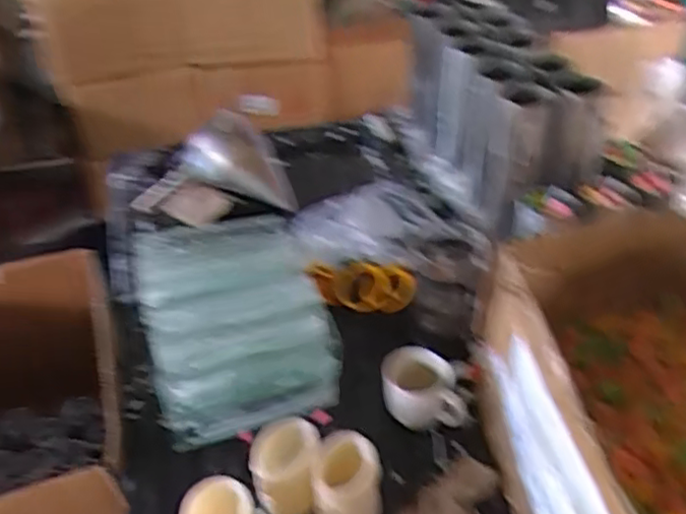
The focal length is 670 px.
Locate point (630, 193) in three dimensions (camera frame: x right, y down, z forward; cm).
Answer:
(44.3, -9.8, 101.5)

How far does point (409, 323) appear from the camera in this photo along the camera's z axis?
94.3 centimetres

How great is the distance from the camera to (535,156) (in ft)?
3.364

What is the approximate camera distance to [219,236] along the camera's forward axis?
3.048 ft

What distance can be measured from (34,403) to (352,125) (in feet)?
2.470

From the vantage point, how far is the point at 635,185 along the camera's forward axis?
102.5 cm

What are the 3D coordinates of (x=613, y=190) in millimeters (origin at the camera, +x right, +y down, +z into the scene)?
(412, -101, 1005)

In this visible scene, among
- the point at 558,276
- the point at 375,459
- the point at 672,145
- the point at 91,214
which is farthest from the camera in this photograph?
the point at 672,145

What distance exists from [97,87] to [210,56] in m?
0.404

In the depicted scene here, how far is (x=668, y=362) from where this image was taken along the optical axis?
0.810 m

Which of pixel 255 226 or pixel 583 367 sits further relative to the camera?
pixel 255 226

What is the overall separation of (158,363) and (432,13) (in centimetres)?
84.5

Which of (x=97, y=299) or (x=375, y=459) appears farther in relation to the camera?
(x=97, y=299)

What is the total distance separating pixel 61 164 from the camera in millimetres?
1898

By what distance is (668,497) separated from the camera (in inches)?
26.97

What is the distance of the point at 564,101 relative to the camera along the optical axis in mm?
988

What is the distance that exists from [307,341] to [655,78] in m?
2.239

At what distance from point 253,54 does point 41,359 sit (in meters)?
0.964

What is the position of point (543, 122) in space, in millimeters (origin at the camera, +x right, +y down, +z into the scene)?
(302, -203, 1002)

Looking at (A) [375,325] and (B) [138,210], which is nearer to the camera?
(A) [375,325]

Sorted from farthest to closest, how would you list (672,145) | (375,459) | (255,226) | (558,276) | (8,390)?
(672,145) → (8,390) → (255,226) → (558,276) → (375,459)

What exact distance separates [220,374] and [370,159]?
2.397 ft

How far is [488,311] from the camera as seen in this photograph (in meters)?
0.823
